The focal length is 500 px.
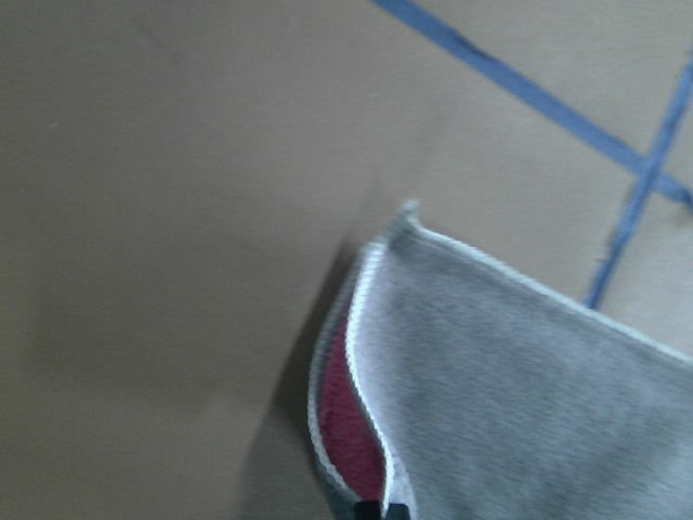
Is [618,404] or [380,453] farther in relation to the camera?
[618,404]

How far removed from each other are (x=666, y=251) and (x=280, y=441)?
0.637ft

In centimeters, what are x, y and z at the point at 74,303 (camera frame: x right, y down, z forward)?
(-9.6, 1.4, 17.8)

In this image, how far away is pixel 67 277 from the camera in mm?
177

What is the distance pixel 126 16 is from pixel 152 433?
153mm

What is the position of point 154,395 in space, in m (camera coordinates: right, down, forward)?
(-0.070, 0.048, 0.182)

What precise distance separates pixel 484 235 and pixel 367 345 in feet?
0.23

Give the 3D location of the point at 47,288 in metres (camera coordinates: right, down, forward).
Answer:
(-0.105, 0.009, 0.176)

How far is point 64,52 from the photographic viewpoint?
18.0 centimetres

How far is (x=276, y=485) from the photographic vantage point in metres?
0.19

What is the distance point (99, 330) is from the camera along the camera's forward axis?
17.9 cm

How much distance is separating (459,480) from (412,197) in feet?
0.38

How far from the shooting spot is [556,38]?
225 mm

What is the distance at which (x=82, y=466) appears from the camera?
17.6 centimetres

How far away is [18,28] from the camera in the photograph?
0.579 feet

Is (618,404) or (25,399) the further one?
(618,404)

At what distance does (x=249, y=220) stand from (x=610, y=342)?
0.17 metres

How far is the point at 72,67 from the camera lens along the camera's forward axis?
0.590 ft

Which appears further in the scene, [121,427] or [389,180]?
[389,180]

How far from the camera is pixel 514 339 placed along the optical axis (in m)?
0.21

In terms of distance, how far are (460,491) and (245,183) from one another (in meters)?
0.15
